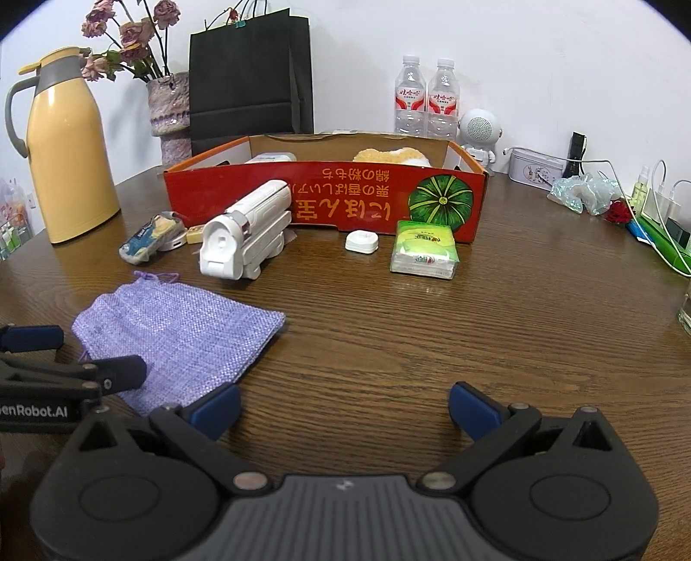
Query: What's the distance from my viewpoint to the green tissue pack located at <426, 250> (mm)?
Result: 235 millimetres
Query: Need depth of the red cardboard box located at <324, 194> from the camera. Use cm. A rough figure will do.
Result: 28 centimetres
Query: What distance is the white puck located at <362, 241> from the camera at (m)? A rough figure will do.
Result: 0.27 metres
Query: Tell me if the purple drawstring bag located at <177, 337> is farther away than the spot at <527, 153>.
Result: no
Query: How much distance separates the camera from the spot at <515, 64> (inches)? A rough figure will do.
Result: 17 inches
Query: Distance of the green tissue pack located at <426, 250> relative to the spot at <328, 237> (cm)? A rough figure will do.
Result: 10 centimetres
